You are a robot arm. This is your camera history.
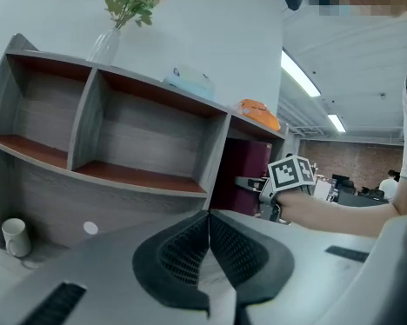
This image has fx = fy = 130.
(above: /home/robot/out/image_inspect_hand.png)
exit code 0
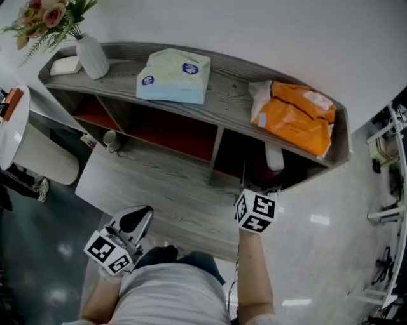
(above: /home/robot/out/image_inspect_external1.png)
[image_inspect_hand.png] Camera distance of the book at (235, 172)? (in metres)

0.397

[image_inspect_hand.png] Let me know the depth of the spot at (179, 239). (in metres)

0.079

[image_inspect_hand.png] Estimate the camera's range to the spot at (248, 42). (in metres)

0.424

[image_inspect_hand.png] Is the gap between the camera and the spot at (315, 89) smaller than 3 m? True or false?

True.

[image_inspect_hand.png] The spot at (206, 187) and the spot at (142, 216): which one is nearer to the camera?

spot at (206, 187)

